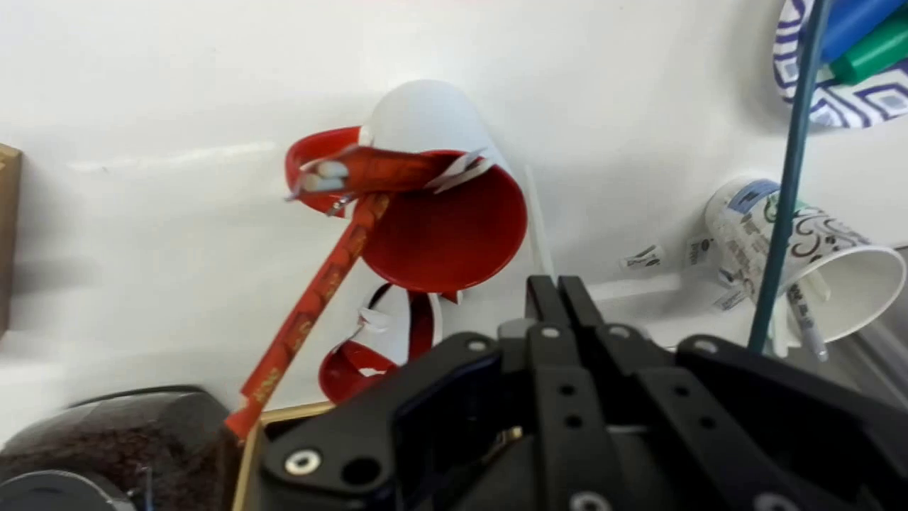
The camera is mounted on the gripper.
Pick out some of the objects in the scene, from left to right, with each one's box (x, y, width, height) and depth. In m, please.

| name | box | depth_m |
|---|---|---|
| cardboard box | [0, 144, 21, 192] | 0.313 |
| red and white mug | [285, 80, 243, 213] | 0.309 |
| white patterned cup | [705, 177, 201, 168] | 0.357 |
| white pen | [768, 298, 20, 60] | 0.329 |
| blue patterned bowl | [773, 0, 135, 128] | 0.343 |
| white pen | [787, 284, 42, 78] | 0.358 |
| green marker | [830, 8, 78, 76] | 0.324 |

